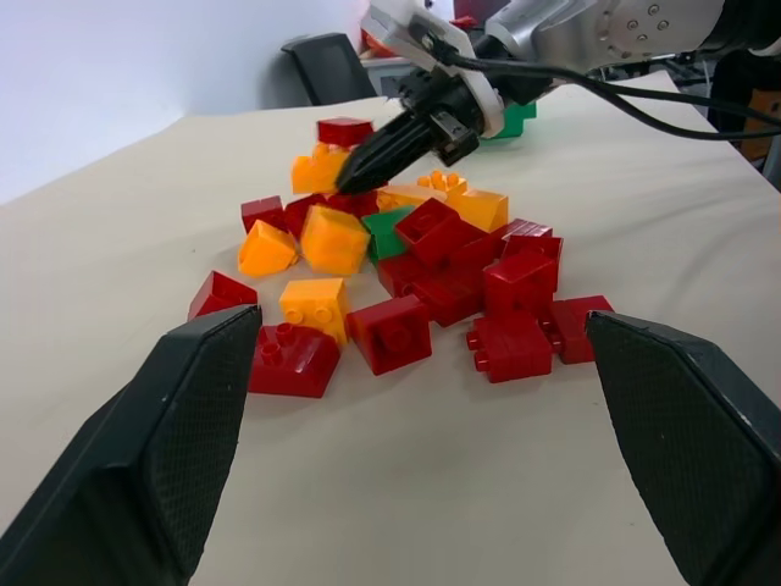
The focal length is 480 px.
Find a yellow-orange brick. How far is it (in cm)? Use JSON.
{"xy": [334, 241], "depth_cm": 30.0}
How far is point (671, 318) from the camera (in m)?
0.24
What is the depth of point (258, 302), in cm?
30.0
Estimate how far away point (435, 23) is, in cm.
25.8
